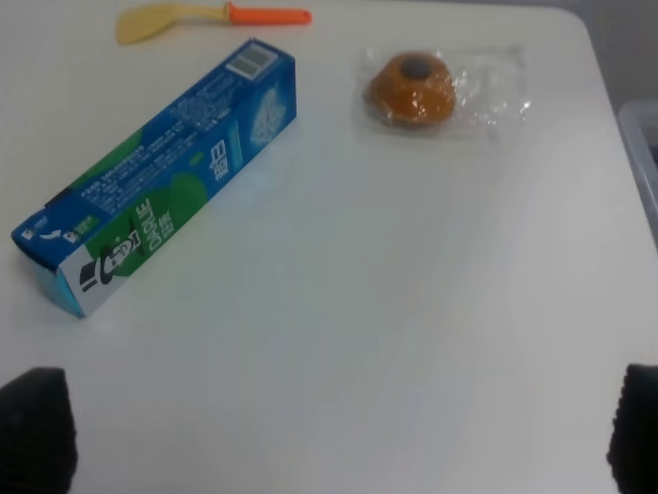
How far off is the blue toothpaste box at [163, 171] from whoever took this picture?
Around 43.1 centimetres

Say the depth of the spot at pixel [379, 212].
Around 49.5 centimetres

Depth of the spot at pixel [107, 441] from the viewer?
Around 38.2 centimetres

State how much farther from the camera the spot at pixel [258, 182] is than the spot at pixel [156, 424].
Around 11.9 centimetres

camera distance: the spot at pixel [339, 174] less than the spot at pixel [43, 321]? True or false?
False

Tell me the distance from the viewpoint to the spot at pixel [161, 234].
Around 46.0 centimetres

